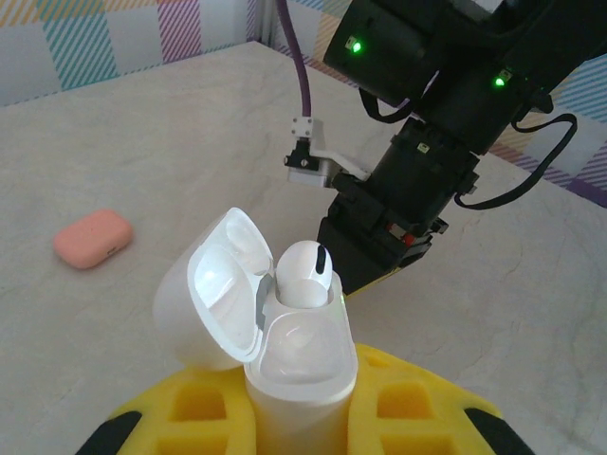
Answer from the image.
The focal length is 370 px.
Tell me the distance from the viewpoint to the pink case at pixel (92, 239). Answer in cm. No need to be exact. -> 31 cm
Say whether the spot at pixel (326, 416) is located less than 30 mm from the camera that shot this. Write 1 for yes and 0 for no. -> 0
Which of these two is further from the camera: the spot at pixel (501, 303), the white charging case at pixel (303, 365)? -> the spot at pixel (501, 303)
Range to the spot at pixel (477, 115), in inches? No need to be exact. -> 9 in
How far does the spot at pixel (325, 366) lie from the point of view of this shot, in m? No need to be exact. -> 0.07 m
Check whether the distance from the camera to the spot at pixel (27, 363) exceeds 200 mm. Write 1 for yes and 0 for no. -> 1
